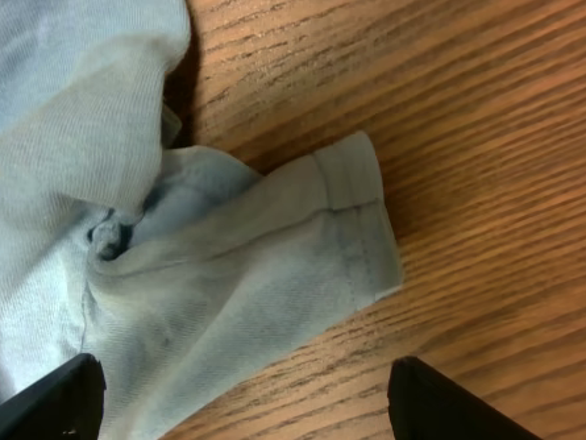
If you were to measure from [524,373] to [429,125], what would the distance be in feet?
0.280

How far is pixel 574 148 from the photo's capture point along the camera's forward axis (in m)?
0.126

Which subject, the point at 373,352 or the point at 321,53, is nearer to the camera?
the point at 321,53

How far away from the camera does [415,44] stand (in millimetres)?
118

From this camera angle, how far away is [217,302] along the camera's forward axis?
0.414ft

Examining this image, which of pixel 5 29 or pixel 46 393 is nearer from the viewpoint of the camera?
pixel 46 393

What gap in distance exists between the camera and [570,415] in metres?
0.148

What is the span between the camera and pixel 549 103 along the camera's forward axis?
0.402 ft

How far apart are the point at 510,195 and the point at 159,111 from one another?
10.1 centimetres

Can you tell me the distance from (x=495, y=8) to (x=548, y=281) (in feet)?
0.259

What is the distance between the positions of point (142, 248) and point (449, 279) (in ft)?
0.304

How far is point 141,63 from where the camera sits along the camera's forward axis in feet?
0.357

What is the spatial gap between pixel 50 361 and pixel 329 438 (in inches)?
3.83

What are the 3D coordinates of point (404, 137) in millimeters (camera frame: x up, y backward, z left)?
(23, -124, -31)

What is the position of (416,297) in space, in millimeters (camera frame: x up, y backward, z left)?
(-24, -136, -37)

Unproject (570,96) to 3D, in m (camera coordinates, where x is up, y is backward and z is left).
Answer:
(0.033, -0.122, -0.074)

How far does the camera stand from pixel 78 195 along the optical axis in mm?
110

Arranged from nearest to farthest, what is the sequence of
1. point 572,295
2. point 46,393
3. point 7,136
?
point 46,393 → point 7,136 → point 572,295

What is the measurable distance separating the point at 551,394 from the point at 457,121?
94 millimetres

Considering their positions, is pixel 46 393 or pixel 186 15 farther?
pixel 186 15

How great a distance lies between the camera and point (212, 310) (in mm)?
127

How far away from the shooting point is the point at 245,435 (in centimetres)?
14.7

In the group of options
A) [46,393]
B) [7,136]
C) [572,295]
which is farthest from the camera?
[572,295]
